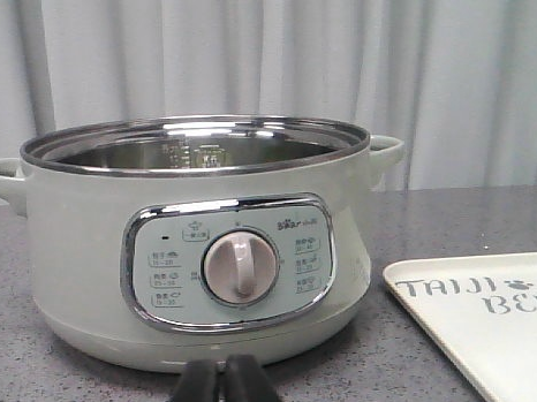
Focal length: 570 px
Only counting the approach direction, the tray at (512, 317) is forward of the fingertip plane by 26.1 cm.
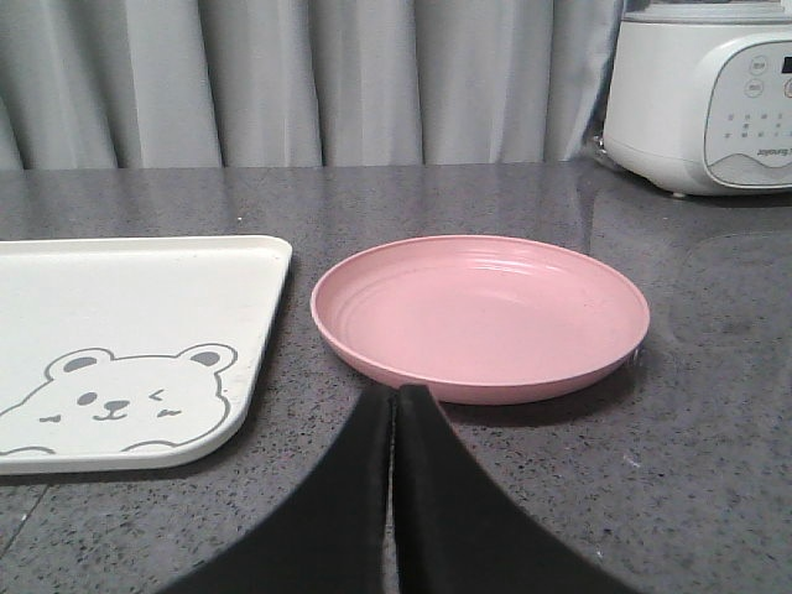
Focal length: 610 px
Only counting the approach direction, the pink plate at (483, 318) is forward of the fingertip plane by 25.2 cm.
